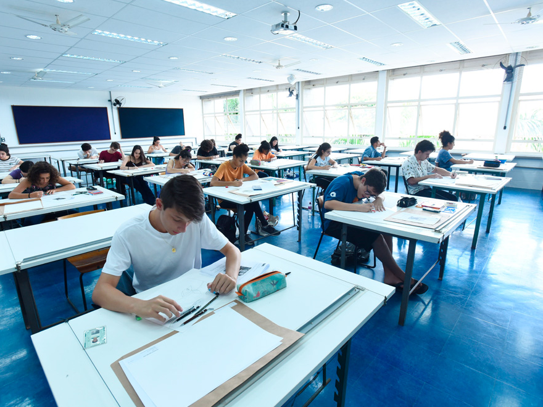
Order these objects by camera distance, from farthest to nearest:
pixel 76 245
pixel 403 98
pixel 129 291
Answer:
pixel 403 98
pixel 76 245
pixel 129 291

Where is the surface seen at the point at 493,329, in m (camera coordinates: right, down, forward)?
(1.63, 0.93, 2.20)

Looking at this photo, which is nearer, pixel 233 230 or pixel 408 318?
pixel 408 318

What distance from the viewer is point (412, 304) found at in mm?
2505

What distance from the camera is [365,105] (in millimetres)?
9489

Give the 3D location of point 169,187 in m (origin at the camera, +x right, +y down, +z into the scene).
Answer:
(-0.43, -0.07, 1.20)

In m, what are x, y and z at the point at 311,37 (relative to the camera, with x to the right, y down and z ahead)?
(0.67, -2.83, 4.96)

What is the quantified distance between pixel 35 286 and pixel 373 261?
11.4 ft

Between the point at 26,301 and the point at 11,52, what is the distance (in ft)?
19.1

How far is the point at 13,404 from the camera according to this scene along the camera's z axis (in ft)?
5.21

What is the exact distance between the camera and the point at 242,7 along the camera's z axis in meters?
3.55

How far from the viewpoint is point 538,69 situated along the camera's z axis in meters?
6.76

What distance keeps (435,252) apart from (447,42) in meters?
4.28

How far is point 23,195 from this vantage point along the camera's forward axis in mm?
2968

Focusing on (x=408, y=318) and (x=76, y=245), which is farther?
(x=408, y=318)

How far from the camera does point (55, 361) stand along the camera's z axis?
2.76ft

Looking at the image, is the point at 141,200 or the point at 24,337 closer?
the point at 24,337

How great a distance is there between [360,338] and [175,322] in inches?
61.0

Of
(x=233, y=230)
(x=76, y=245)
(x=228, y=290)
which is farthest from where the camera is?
(x=233, y=230)

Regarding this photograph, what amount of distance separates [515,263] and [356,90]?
7767 mm

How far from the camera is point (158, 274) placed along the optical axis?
4.75 feet

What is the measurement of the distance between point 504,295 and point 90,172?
325 inches

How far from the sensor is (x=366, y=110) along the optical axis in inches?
375
